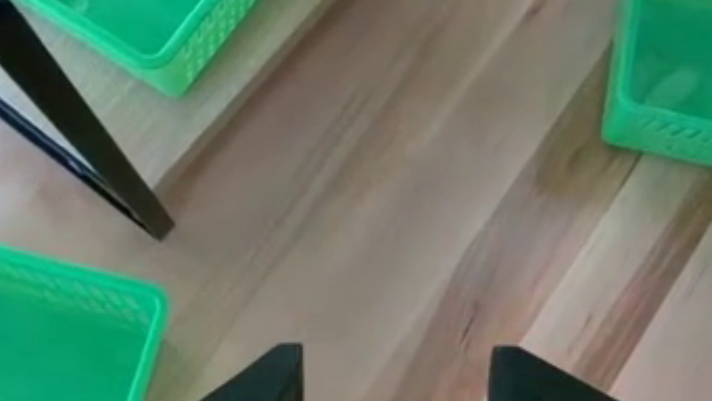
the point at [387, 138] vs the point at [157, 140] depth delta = 5.3 centimeters.
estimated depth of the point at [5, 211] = 31.2 centimeters.
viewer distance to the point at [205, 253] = 30.9 centimeters.
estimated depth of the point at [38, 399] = 28.5 centimeters.
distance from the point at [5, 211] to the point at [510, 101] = 24.6 centimeters.
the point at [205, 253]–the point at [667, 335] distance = 21.4 centimeters.
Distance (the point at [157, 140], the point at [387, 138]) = 10.9 centimeters.
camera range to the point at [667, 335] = 30.5 centimeters.
